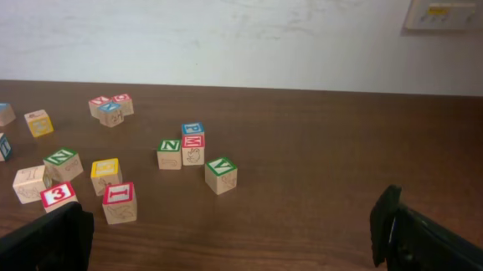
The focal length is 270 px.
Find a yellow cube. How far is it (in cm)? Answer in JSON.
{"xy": [38, 120], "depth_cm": 43.5}
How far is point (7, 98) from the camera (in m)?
0.567
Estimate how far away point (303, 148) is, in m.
0.420
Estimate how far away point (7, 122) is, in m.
0.475
